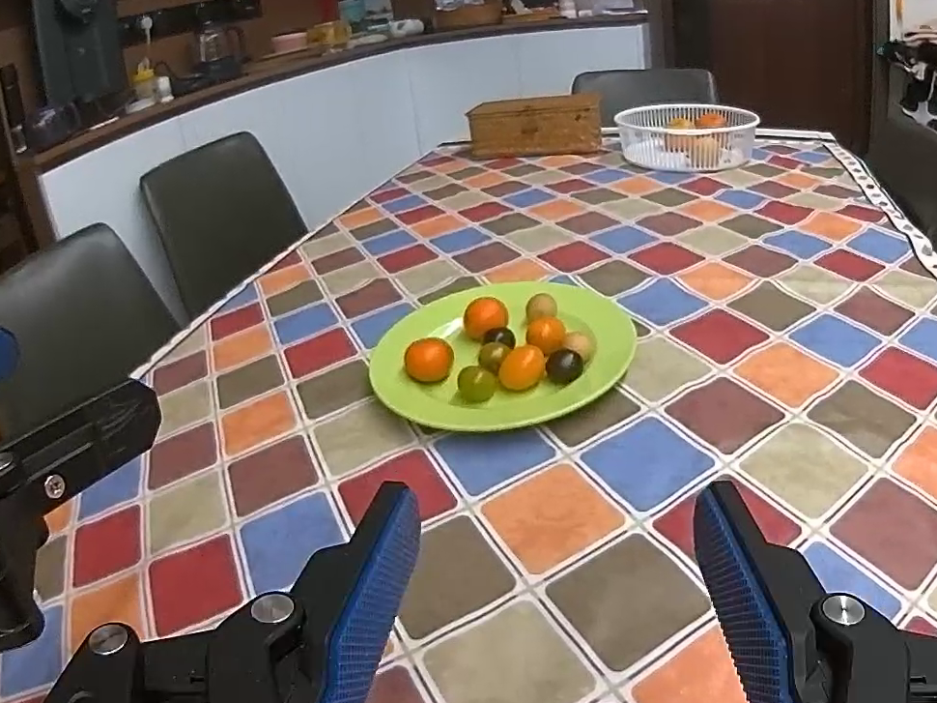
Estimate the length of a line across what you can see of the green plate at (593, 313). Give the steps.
Real size ≈ 22.0 cm
Edge pixels: (369, 373), (634, 340)
Apparent size = √((634 − 369)² + (373 − 340)²) = 267 px
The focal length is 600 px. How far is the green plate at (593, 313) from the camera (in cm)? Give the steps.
Distance = focal length × real size / apparent size = 600 × 22.0 / 267 = 49.4 cm
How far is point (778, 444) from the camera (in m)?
0.387
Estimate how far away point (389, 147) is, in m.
2.008
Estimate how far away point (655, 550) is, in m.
0.321
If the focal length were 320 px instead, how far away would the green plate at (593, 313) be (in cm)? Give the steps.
Distance = focal length × real size / apparent size = 320 × 22.0 / 267 = 26.4 cm
